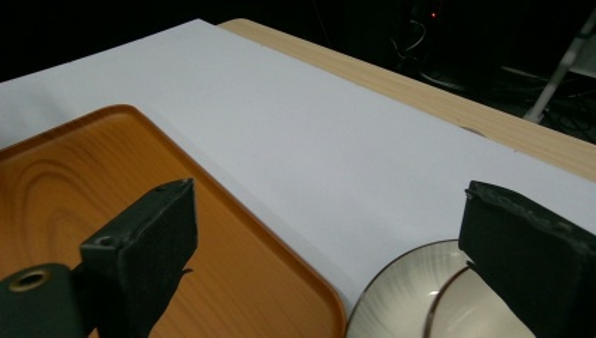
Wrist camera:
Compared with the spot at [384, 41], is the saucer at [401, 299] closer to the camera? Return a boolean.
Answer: True
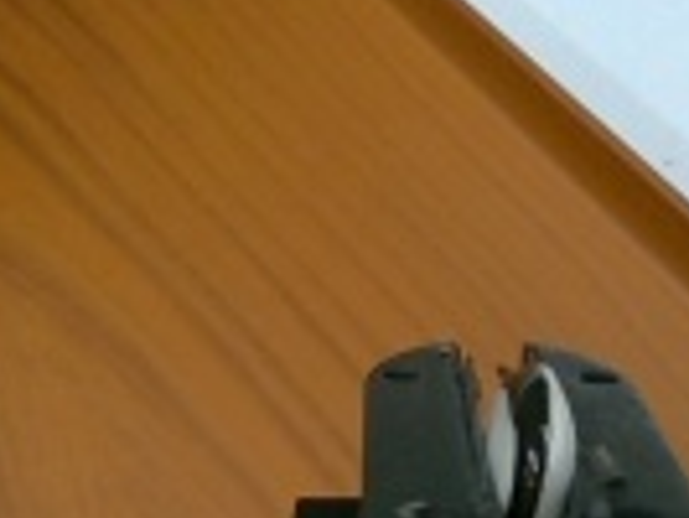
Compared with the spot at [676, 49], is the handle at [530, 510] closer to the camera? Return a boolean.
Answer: True
